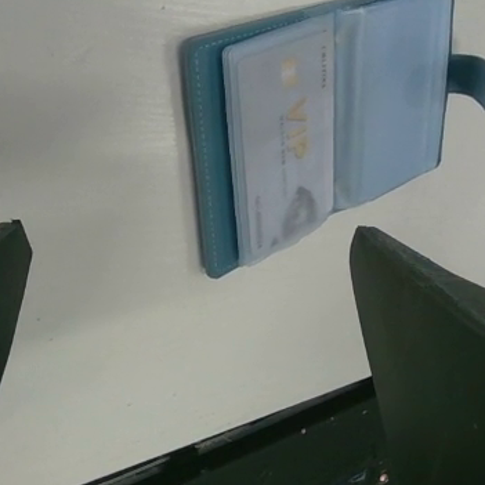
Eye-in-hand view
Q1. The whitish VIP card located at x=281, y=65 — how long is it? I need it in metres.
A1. 0.096 m.

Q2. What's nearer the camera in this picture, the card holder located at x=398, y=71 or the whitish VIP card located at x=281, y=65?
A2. The whitish VIP card.

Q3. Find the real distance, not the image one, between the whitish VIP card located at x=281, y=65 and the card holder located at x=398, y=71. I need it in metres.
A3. 0.076 m.

